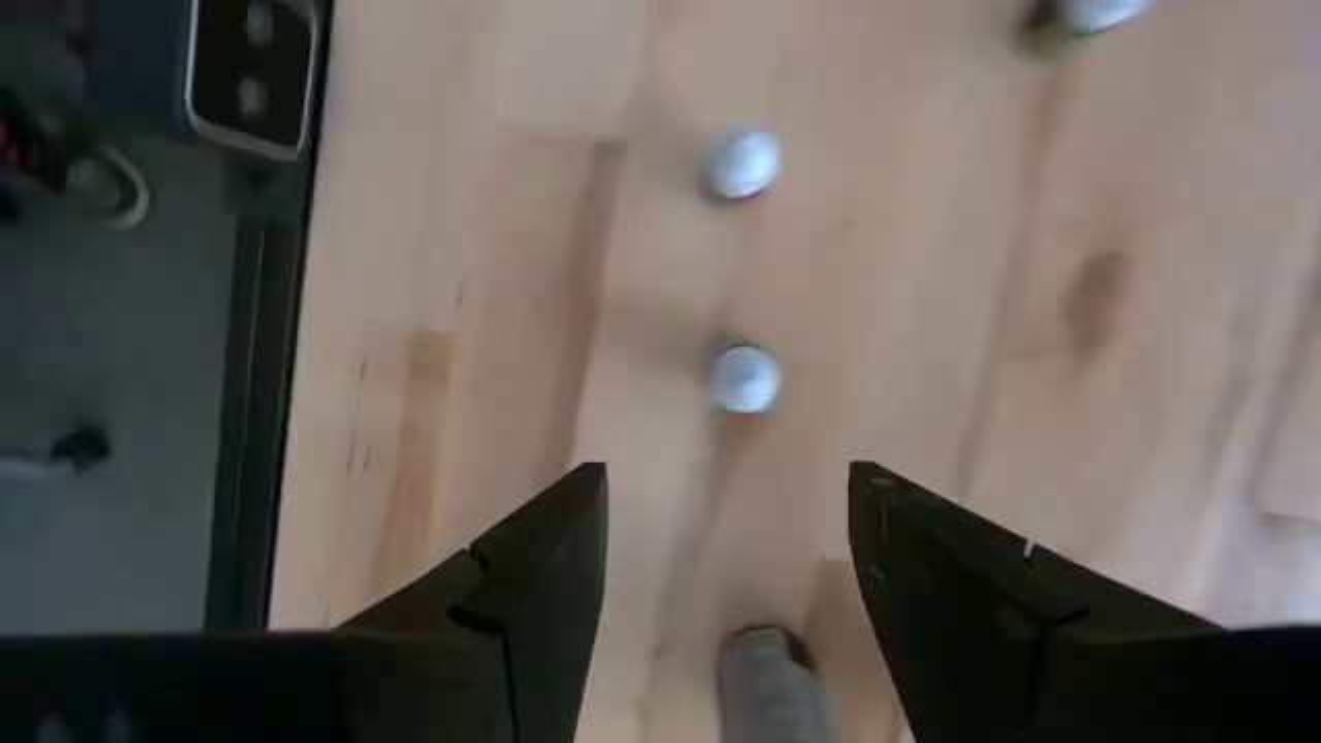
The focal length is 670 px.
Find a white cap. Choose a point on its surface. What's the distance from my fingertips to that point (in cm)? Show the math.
Where the fingertips would meet: pixel (735, 487), depth ≈ 10.9 cm
White cap: pixel (746, 370), depth ≈ 17.7 cm
Forward = object depth − fingertip depth = 17.7 − 10.9 = 6.8 cm
Right of the fingertips ≈ 0.9 cm
Down from the fingertips ≈ -1.9 cm
Straight-line distance = √(forward² + right² + down²) = √(6.8² + 0.9² + (-1.9)²) = 7.1 cm
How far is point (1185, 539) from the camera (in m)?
0.22
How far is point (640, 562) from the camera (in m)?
0.23
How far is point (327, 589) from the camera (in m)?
0.23
